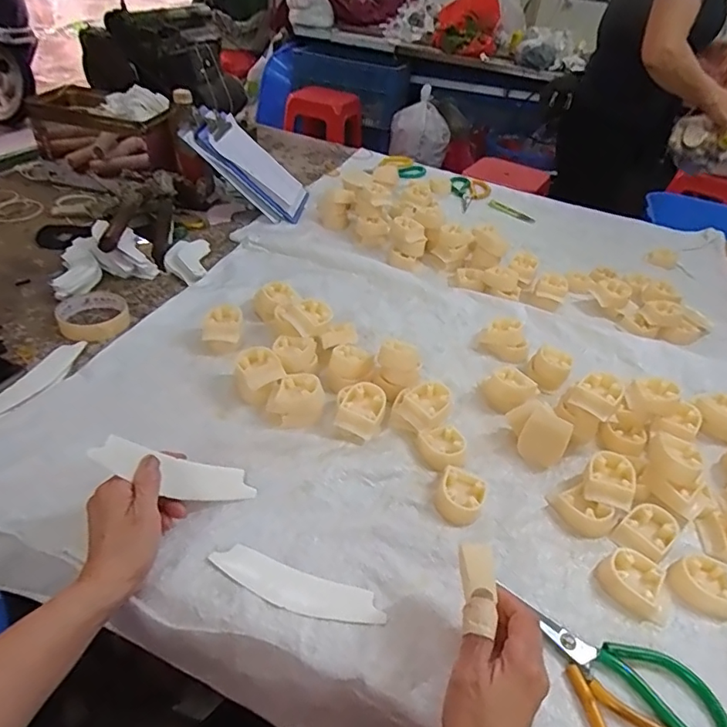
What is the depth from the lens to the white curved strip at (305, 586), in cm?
43.2
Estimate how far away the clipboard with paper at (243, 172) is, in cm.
97.3
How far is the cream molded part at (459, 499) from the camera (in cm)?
51.0
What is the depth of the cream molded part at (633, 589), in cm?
46.2
